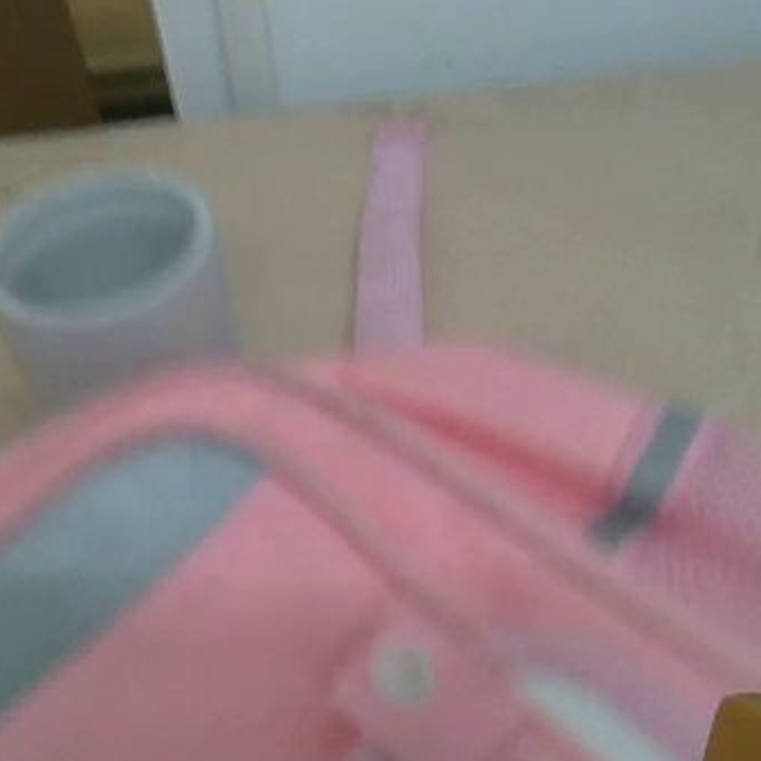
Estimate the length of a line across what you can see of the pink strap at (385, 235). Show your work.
True size ≈ 2.5 cm
Opposite edges: (359, 235), (419, 236)
Apparent size = √((419 - 359)² + (236 - 235)²) = 60 px
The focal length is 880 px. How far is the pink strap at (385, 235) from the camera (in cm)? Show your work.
Depth = focal length × true size / apparent size = 880 × 2.5 / 60 = 36.7 cm
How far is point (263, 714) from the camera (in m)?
0.175
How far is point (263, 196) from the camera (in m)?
0.401
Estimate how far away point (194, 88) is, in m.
0.526
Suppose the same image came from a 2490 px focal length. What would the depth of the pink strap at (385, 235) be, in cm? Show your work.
Depth = focal length × true size / apparent size = 2490 × 2.5 / 60 = 103.8 cm
